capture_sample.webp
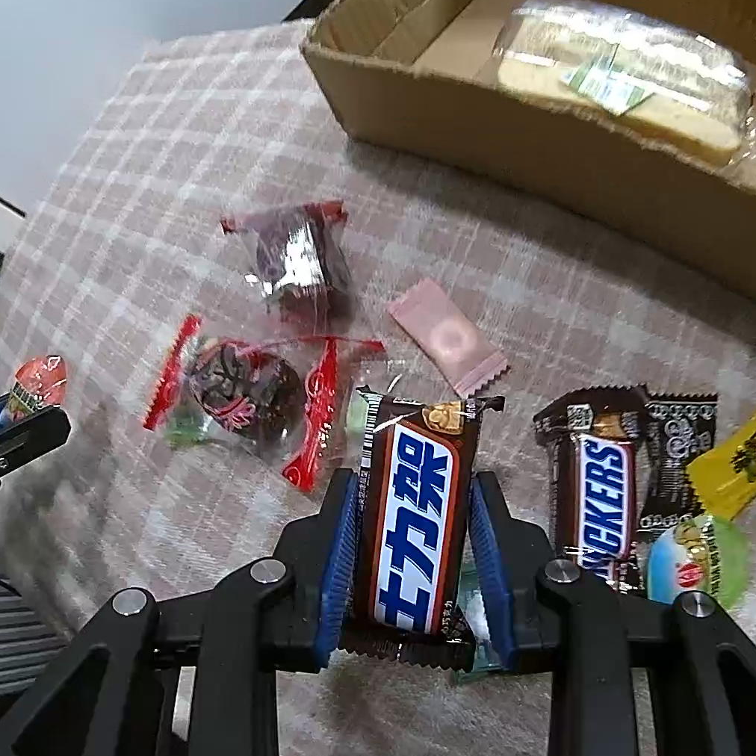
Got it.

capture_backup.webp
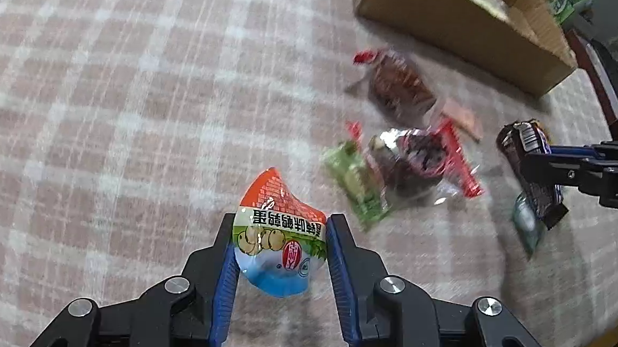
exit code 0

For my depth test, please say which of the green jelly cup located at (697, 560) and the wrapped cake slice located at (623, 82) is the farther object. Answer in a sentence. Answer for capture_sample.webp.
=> The wrapped cake slice, it's more distant.
